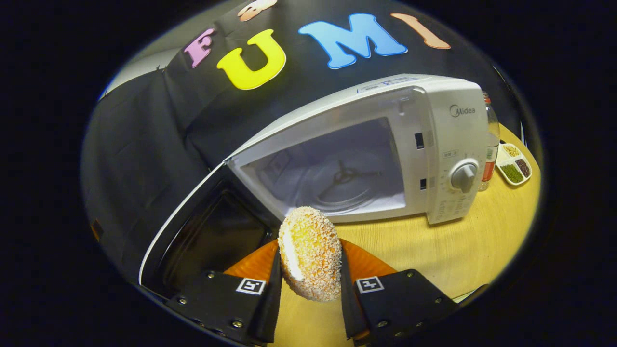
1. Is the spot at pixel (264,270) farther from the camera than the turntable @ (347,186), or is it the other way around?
The turntable @ (347,186).
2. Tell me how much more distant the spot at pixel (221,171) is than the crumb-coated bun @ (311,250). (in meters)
0.149 m.
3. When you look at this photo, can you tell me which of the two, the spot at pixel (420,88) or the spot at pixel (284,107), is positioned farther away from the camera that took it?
The spot at pixel (284,107).
